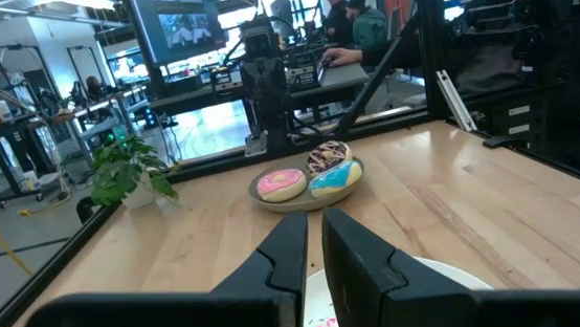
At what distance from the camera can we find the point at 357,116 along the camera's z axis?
0.763 m

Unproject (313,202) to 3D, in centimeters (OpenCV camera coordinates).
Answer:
(3.3, 5.5, 48.3)

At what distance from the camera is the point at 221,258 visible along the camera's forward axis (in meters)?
0.446

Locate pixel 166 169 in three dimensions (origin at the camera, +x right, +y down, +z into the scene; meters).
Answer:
(-0.249, 0.012, 0.677)

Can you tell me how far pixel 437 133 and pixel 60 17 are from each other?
4.822 meters

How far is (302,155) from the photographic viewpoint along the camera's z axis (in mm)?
718

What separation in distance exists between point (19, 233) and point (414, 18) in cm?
328.4

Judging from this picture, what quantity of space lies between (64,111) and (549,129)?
394.8 centimetres

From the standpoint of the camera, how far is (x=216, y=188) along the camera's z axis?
67.5cm

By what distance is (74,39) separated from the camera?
4.070m

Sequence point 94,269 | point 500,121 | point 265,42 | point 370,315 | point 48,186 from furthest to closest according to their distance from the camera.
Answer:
point 48,186 → point 500,121 → point 265,42 → point 94,269 → point 370,315

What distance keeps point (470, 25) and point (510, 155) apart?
41.6cm

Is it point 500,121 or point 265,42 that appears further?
point 500,121

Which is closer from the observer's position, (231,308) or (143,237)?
(231,308)

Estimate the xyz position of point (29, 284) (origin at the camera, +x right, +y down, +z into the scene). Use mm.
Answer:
(-368, 171, 465)

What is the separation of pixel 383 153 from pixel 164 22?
89.1 cm

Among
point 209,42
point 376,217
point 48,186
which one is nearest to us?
point 376,217

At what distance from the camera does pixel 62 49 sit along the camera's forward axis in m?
3.987

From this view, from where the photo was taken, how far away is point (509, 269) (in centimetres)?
31.4

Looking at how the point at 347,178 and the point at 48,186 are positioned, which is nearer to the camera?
the point at 347,178

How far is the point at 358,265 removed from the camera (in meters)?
0.070

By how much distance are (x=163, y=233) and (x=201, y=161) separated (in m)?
0.264

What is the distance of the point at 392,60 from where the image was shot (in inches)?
28.42
